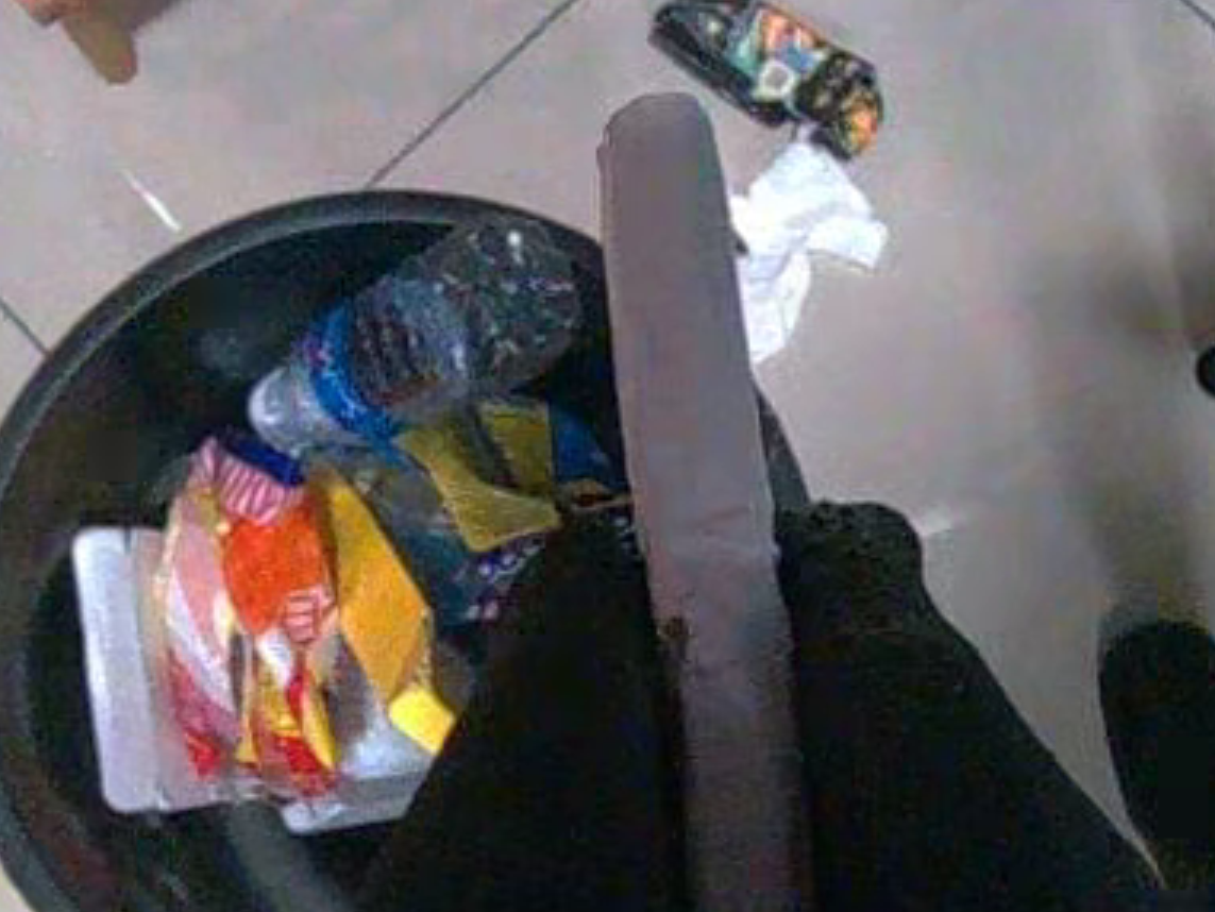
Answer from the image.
(1) If the bottle located at (x=473, y=320) had been mistakenly moved to exactly where the white tissue is, which way would it need to go back in the image, left or right?
A. left
B. right
Solution: A. left
(2) If a wiper moved rightward across the whole photo, which would it pass later, the bottle located at (x=473, y=320) or the white tissue?
A. the white tissue
B. the bottle
Solution: A. the white tissue
(3) If a function returns true when its first argument is farther from the camera, does `check(the bottle located at (x=473, y=320), the white tissue)` return true?
A. yes
B. no
Solution: B. no
(4) With two side-by-side cameras at this spot, which would have the smaller pixel offset between views: the white tissue or the bottle located at (x=473, y=320)?
A. the bottle
B. the white tissue
Solution: B. the white tissue
